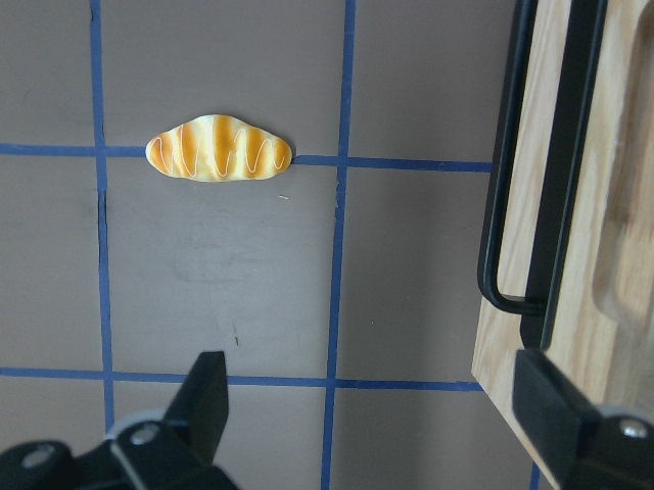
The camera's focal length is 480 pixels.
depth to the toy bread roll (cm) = 39
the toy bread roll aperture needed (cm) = 5
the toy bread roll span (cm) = 12
